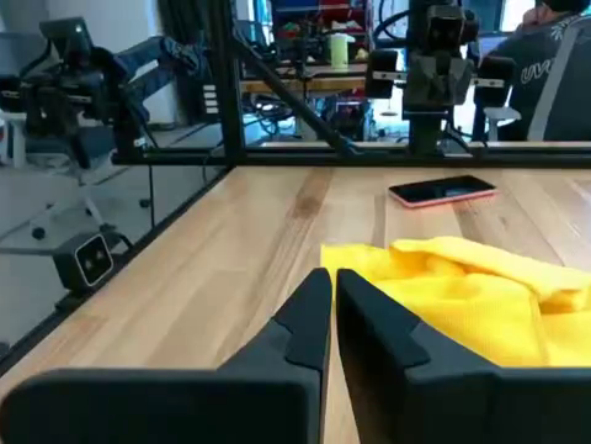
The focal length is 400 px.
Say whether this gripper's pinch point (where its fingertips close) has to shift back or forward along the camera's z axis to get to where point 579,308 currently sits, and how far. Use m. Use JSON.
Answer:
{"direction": "forward", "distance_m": 0.186}

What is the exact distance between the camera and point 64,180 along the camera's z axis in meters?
3.35

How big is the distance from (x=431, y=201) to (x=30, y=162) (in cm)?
425.3

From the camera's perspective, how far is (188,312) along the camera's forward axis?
0.38 metres

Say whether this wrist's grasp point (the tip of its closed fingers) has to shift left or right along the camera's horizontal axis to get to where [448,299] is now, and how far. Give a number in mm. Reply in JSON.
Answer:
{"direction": "right", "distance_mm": 98}

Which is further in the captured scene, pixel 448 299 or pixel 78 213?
pixel 78 213

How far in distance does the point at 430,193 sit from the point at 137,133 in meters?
0.61

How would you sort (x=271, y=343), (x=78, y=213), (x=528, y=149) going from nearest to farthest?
1. (x=271, y=343)
2. (x=528, y=149)
3. (x=78, y=213)

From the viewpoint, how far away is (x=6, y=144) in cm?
375.7

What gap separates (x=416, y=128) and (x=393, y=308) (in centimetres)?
66.8

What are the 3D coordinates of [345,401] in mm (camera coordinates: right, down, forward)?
(35, 124, 278)

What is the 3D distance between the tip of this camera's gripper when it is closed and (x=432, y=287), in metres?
0.22

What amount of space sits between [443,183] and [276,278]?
34.1cm

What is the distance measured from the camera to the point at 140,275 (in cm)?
44.0

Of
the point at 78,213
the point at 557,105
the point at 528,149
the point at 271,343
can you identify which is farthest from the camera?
the point at 78,213

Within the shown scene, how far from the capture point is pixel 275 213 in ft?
1.87

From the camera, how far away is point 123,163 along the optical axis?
86.6 cm

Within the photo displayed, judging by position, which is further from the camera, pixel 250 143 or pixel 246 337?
pixel 250 143

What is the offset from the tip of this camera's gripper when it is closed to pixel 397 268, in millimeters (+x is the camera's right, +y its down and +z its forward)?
(81, 24, 259)

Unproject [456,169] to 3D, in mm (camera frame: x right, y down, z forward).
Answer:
(281, -91, 694)

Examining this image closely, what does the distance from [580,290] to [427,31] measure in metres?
0.36

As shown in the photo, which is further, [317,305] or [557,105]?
[557,105]

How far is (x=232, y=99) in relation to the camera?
75.0 centimetres

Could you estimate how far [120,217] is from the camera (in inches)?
94.71

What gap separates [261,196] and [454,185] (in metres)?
0.30

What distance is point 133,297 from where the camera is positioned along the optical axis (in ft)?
1.32

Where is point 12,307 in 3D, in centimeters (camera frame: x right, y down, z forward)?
(-123.2, 37.4, 176.8)
